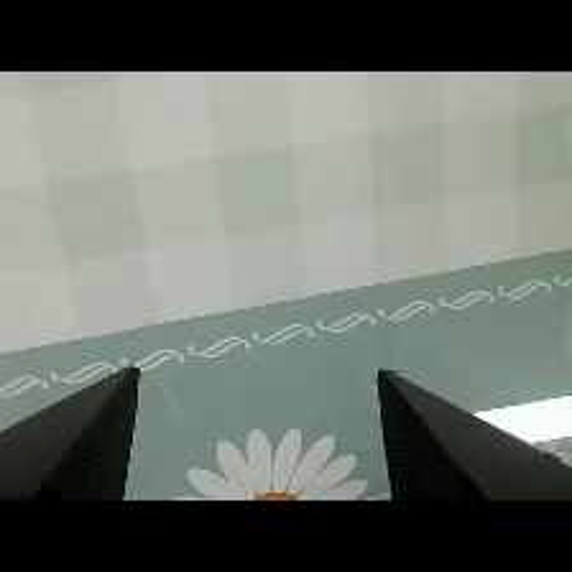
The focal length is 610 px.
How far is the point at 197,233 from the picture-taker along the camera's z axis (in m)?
0.30

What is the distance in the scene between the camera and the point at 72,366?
0.31 meters

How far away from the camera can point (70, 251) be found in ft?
0.96

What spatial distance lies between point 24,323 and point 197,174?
0.11 m

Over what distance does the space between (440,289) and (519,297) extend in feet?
0.16

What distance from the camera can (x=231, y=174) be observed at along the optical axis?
0.972ft

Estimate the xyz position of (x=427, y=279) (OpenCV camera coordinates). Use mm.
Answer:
(87, -9, 331)

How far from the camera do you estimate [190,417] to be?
0.33 metres

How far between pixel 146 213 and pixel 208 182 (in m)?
0.03

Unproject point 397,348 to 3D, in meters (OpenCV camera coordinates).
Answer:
(0.072, 0.029, 0.339)

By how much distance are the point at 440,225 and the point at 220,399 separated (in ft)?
0.49

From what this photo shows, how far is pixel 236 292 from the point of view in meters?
0.31

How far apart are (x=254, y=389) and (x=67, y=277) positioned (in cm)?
11.2

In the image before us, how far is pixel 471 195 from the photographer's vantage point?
32.2 cm

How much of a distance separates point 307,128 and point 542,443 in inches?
9.44

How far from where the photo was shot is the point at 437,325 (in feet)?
1.12

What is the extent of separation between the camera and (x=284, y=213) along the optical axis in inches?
12.06

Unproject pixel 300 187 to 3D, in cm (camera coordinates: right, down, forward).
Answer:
(1.7, -5.4, 30.4)
